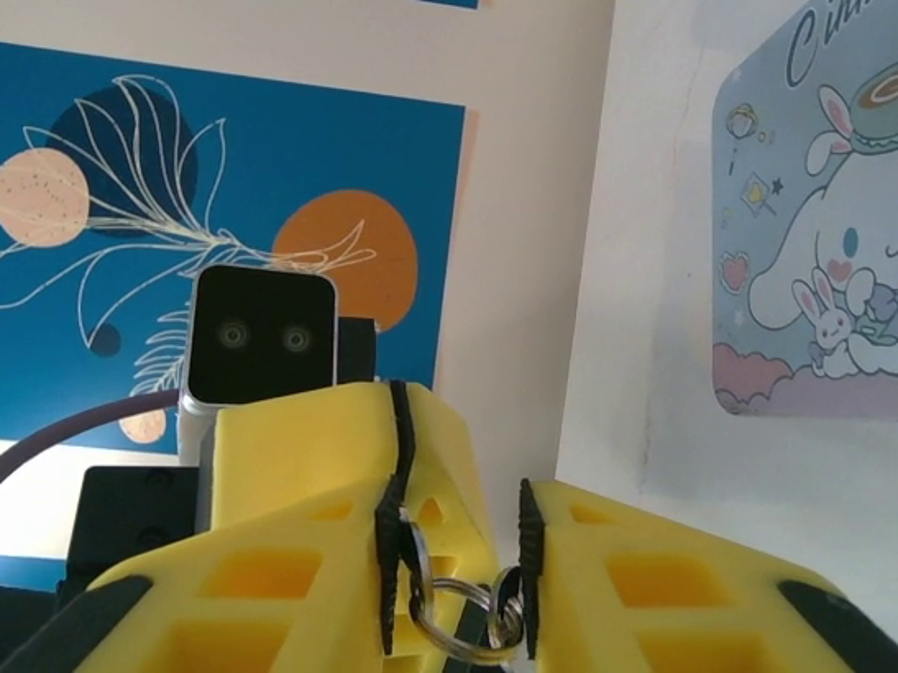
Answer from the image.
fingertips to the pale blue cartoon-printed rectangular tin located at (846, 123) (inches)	6.2
